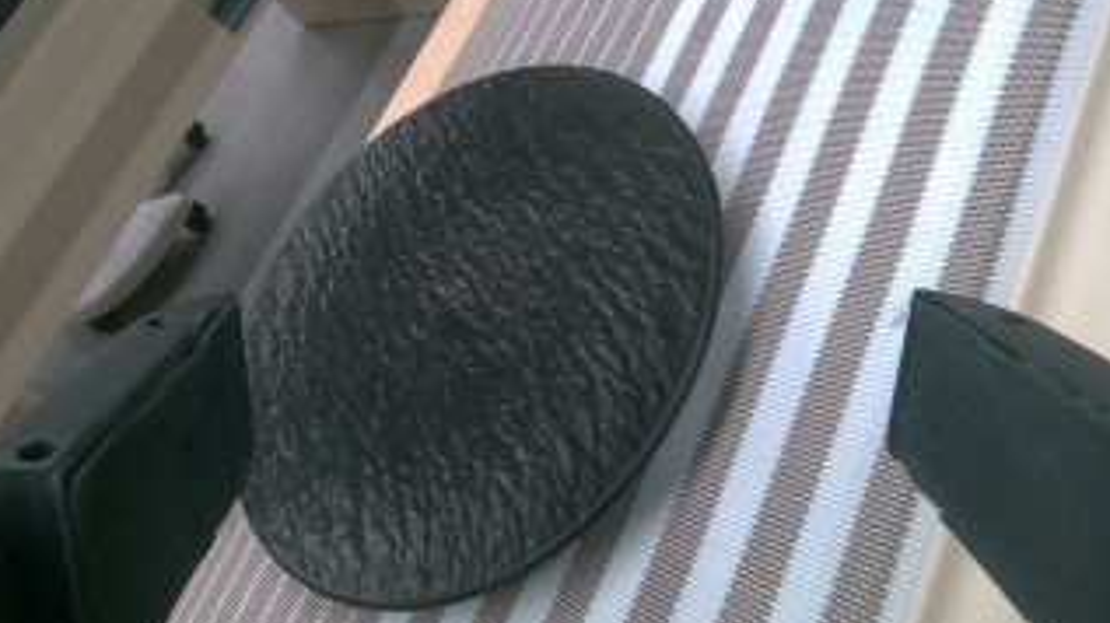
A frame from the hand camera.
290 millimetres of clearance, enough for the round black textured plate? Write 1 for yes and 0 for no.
1
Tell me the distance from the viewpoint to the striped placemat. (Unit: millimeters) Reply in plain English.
Roughly 260 millimetres from the viewpoint.
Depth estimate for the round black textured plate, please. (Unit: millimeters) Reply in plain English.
274 millimetres, roughly.
